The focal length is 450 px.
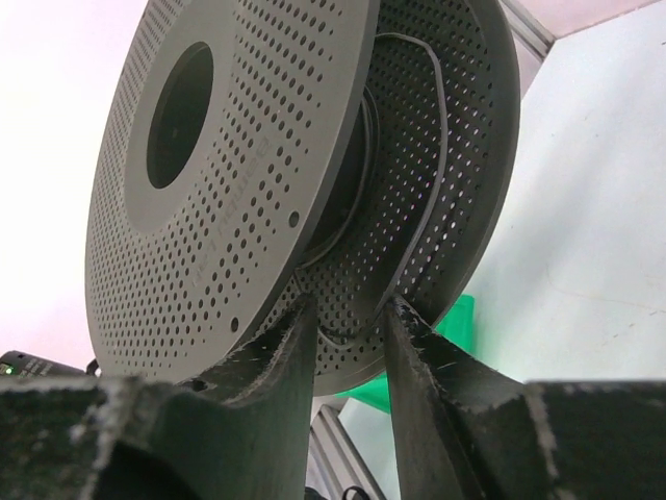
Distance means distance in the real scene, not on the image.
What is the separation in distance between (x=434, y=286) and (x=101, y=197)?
173 millimetres

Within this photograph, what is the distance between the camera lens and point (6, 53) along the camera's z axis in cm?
55.2

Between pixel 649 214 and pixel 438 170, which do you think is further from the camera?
pixel 649 214

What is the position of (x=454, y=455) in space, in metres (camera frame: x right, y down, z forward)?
(0.015, 0.025, 0.053)

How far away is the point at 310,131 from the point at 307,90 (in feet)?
0.041

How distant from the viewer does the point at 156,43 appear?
20.9 centimetres

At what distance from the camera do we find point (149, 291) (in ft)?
0.522

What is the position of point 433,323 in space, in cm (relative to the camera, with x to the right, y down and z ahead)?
(3.1, 2.3, 13.6)

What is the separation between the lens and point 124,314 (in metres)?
0.172

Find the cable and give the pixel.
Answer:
(444, 136)

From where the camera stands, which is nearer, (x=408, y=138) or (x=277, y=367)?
(x=277, y=367)

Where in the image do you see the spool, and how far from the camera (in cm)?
[416, 234], 14.5 cm

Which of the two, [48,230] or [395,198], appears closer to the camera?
[395,198]

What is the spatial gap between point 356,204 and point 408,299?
0.044 m

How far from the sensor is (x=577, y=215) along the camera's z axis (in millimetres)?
488

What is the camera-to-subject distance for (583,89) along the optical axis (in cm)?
59.0

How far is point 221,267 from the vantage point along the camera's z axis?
5.05 inches

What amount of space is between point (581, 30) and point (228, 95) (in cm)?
72.9

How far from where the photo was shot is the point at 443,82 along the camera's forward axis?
0.150 metres
